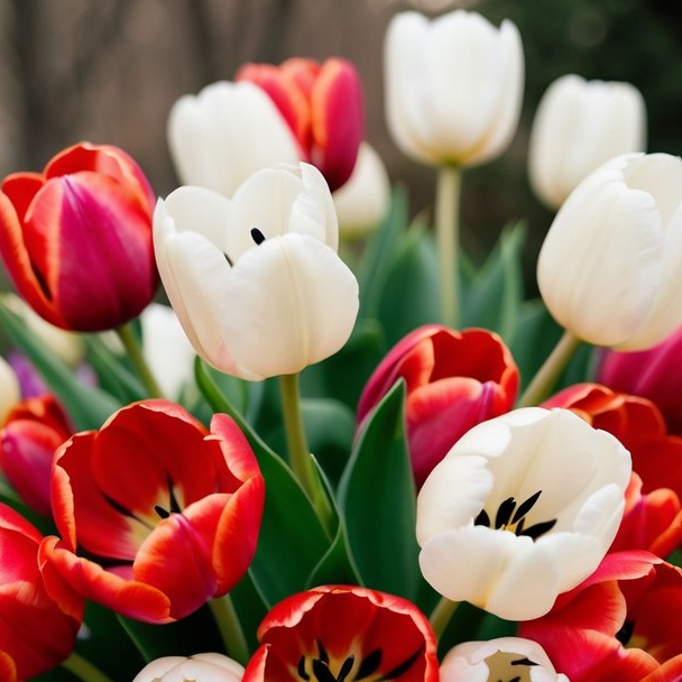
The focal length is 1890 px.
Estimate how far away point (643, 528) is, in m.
0.562
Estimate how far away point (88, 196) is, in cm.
58.0
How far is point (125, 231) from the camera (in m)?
0.588
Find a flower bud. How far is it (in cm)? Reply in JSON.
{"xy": [629, 251], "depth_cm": 57.2}
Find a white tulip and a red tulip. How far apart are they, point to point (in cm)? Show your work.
White tulip: pixel (257, 273), depth ≈ 53.2 cm
Red tulip: pixel (156, 510), depth ≈ 58.3 cm
Offset in the image plane ≈ 7.6 cm
Depth offset = 58.3 - 53.2 = 5.1 cm
Straight-line distance = sqrt(offset in the image plane^2 + depth offset^2) = sqrt(7.6^2 + 5.1^2) = 9.2 cm
